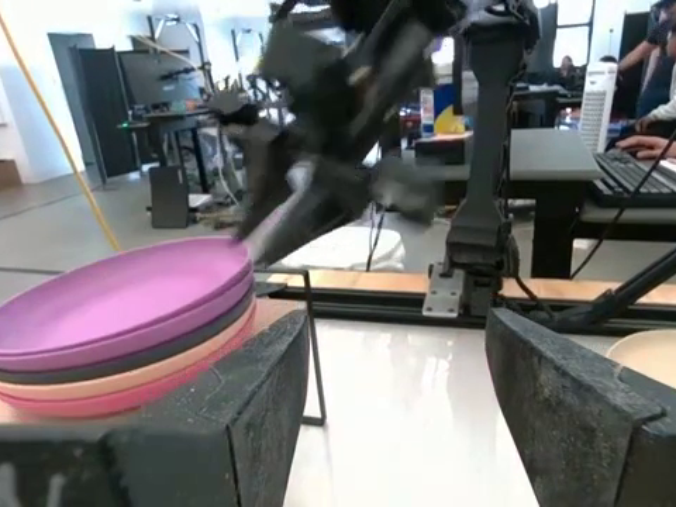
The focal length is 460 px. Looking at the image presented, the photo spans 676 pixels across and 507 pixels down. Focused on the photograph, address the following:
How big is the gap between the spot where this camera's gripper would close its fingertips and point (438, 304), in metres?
0.571

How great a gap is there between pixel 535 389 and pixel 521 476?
38.3 centimetres

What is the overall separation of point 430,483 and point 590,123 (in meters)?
3.104

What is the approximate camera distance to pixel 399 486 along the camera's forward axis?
15.92 inches

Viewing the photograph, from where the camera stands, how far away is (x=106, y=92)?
4900 millimetres

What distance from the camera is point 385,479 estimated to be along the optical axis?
0.412 metres

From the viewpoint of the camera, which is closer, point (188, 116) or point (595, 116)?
point (595, 116)

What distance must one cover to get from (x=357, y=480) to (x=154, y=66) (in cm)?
424.3

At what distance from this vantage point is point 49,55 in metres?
4.841

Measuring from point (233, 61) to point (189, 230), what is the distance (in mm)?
2156

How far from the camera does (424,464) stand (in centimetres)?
42.4

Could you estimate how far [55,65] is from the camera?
487.2cm

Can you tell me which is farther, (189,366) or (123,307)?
(123,307)

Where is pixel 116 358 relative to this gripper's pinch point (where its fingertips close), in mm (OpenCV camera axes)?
(-149, 43, 171)

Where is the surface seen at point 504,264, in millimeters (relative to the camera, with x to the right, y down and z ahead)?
(234, 15, 627)

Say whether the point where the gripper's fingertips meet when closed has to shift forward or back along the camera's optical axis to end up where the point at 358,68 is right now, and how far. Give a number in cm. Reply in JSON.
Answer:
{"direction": "forward", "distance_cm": 17.3}

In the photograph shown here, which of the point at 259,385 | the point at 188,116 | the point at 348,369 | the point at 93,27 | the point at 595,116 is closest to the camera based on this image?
the point at 259,385

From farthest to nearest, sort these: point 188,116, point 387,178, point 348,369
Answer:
point 188,116 → point 348,369 → point 387,178

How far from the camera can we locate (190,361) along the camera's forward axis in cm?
30.8

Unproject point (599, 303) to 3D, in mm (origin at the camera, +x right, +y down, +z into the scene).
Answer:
(351, 67, 592)

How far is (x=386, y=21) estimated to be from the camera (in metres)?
0.297

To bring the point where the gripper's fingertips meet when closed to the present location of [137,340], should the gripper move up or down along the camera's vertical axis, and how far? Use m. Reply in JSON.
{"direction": "down", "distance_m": 0.033}

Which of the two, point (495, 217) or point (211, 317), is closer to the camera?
point (211, 317)

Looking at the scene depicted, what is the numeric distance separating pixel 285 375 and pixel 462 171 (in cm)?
92.0

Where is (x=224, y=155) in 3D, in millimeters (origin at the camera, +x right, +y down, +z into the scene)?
(-1021, -887, 4185)

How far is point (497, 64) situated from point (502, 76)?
16mm

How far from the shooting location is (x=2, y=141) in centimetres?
514.4
